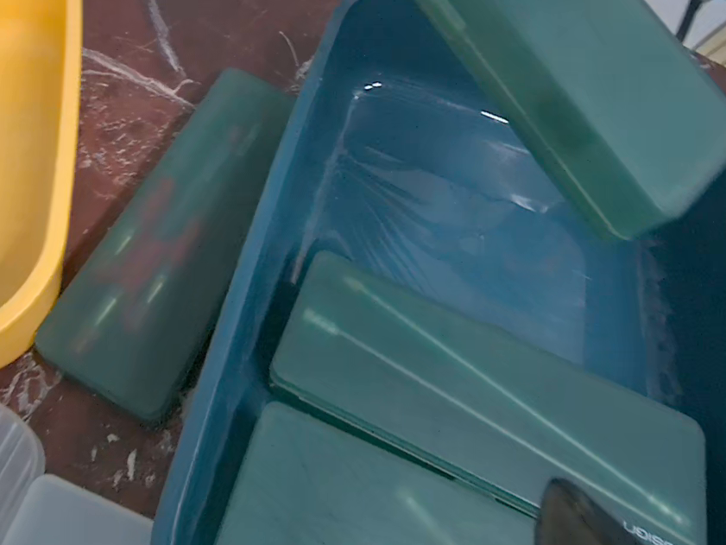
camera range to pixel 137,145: 0.337 m
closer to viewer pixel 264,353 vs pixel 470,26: pixel 470,26
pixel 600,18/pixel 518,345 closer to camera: pixel 600,18
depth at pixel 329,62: 0.318 m
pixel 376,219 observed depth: 0.357 m
